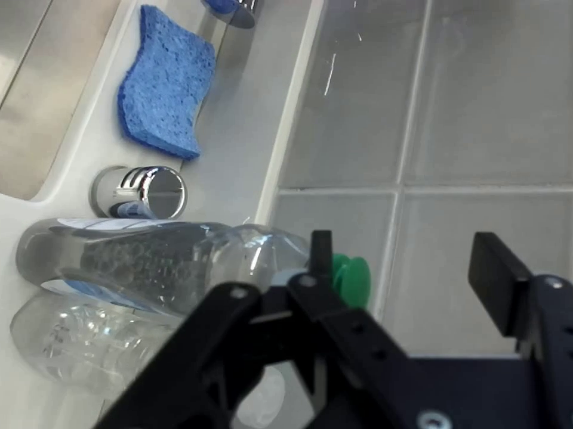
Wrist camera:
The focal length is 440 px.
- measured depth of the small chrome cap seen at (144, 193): 30.6 centimetres
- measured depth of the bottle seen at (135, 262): 23.0 centimetres
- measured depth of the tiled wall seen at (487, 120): 26.4 centimetres
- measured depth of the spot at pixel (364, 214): 28.8 centimetres
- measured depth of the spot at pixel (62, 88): 39.3 centimetres
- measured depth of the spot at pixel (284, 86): 36.2 centimetres
